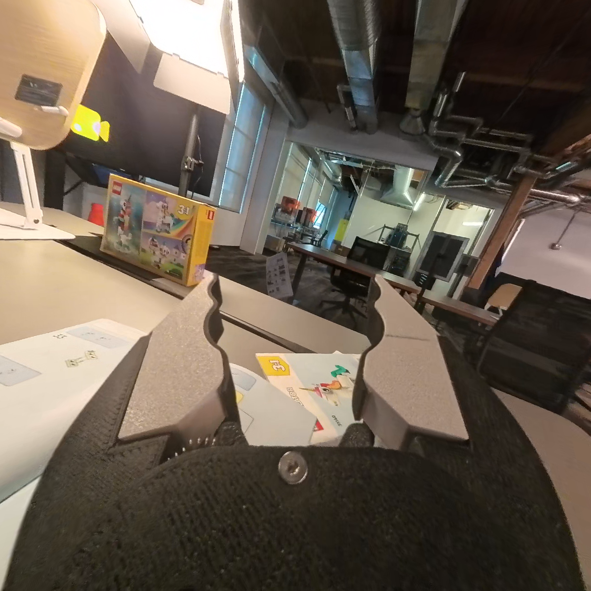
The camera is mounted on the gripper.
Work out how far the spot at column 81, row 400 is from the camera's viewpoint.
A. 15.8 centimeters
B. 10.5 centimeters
A.
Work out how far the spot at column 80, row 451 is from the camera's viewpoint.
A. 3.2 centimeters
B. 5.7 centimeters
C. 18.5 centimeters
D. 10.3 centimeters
B.
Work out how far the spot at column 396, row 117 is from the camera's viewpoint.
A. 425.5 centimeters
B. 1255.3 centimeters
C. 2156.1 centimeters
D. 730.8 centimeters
A.
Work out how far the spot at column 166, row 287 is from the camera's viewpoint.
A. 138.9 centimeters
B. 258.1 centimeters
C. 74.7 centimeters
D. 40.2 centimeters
D.
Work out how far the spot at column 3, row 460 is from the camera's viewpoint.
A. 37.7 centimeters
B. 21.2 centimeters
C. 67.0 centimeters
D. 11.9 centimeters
D.
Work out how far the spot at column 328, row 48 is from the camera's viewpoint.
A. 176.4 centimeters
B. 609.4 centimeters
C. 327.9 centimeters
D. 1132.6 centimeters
C.
